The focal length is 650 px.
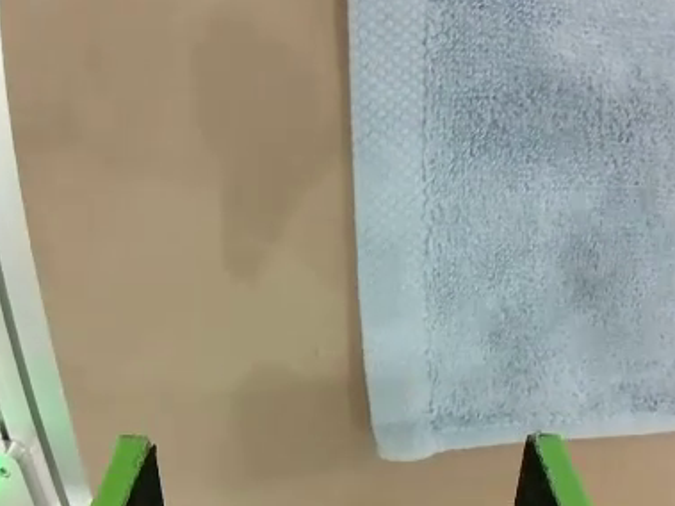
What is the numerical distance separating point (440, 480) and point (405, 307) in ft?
0.209

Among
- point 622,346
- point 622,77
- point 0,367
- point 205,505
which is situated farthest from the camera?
point 0,367

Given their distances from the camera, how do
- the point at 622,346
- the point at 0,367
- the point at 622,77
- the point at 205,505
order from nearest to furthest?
1. the point at 622,77
2. the point at 622,346
3. the point at 205,505
4. the point at 0,367

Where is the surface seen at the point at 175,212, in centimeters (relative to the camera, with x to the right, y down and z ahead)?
(-4.4, -1.1, 17.1)

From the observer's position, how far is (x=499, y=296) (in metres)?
0.174

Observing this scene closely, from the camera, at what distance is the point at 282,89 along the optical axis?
0.519 feet

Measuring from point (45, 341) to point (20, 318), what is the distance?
0.066 feet

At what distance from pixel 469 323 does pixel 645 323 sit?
0.177 ft

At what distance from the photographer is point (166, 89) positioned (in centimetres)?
15.9

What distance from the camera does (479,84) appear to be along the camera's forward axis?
15.5cm

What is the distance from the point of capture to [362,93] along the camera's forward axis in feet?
0.516

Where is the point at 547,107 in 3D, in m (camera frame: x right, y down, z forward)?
(0.053, -0.037, 0.156)

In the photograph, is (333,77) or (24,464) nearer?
(333,77)

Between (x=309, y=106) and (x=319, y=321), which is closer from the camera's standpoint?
(x=309, y=106)

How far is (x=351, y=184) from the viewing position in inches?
6.52

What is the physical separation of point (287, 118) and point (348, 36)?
0.026m

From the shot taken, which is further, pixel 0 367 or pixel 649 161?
pixel 0 367

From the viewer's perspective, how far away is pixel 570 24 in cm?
14.8

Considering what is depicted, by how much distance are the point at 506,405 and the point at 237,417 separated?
82 millimetres

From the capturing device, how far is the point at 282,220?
0.170 metres

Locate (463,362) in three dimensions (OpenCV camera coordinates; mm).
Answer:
(36, 31, 182)

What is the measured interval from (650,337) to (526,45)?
0.093m

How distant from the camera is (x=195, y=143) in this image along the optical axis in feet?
0.537
